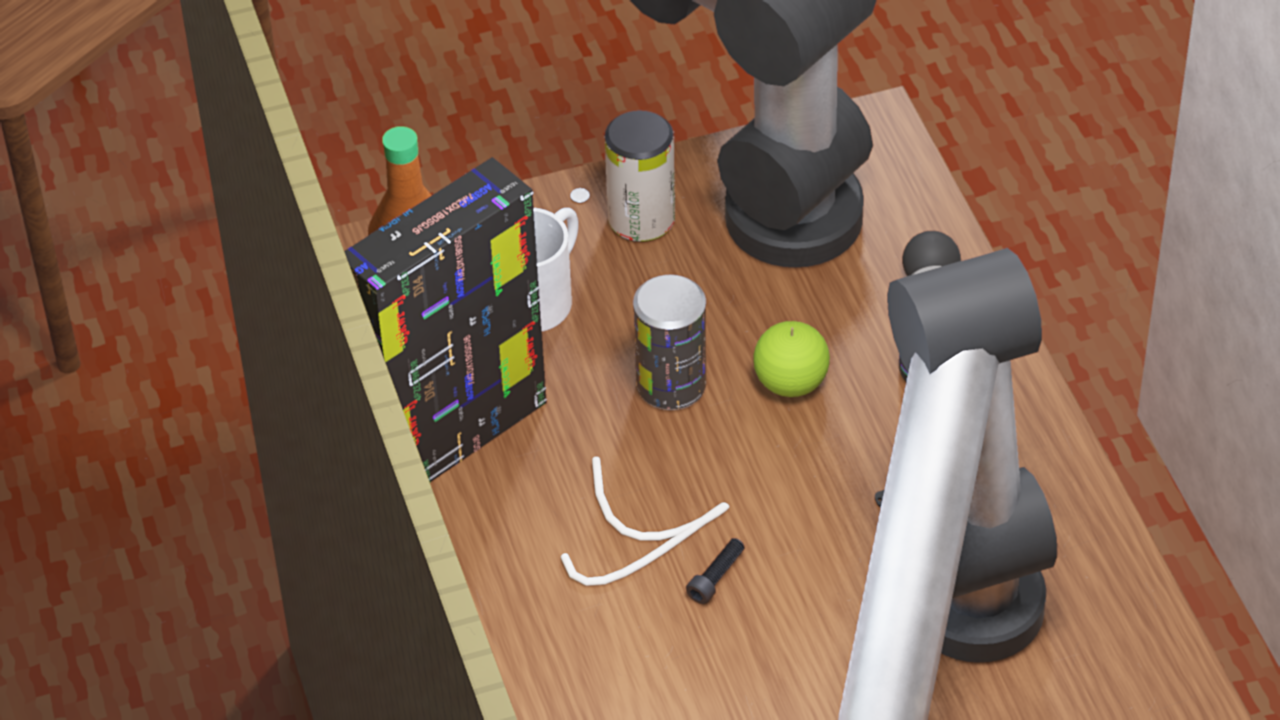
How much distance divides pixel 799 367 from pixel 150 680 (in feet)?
3.35

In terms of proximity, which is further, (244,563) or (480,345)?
(244,563)

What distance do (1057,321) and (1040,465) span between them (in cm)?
102.1

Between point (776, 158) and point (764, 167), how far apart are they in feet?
0.07

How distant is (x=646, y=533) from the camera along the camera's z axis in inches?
117.78

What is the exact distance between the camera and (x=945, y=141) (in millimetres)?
4253

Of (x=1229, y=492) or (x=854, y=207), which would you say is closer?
(x=854, y=207)

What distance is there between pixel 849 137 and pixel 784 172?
0.280 ft

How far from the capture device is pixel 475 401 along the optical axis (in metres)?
3.02

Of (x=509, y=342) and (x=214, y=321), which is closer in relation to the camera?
(x=509, y=342)

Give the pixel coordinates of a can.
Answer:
(670, 342)

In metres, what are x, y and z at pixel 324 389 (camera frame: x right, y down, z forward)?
(-0.250, 0.023, 2.622)

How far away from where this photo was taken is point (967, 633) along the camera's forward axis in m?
2.88

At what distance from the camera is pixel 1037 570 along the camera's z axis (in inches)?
112.01

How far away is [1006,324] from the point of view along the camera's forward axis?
2700mm

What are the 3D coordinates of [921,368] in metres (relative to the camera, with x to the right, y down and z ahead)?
(0.230, 0.007, 2.709)

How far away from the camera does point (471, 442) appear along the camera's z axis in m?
3.05

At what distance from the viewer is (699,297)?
3.02 meters
